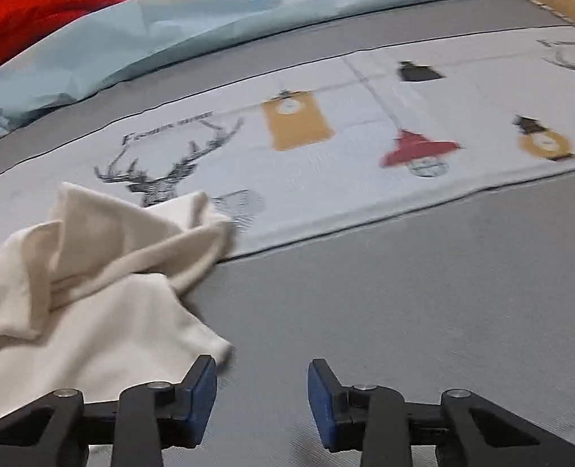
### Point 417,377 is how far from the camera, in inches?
9.0in.

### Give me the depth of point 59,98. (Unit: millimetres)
657mm.

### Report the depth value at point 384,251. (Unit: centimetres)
30.0cm.

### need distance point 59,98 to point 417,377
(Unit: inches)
28.5in.

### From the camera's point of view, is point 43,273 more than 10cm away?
Yes.

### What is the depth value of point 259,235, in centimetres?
33.7cm.

